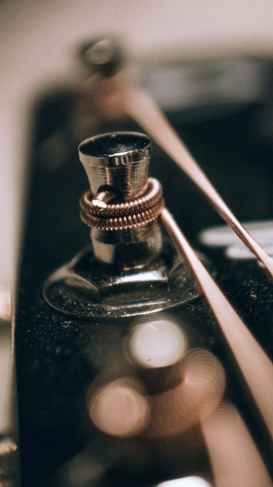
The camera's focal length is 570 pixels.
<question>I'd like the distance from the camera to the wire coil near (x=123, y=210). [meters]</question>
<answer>Approximately 0.053 meters.</answer>
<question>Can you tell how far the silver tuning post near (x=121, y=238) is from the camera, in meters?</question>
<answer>Approximately 0.055 meters.</answer>
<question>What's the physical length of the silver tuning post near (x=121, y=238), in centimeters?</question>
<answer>Approximately 1.8 centimeters.</answer>
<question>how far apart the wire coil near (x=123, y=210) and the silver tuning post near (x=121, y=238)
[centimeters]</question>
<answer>Approximately 0.3 centimeters.</answer>
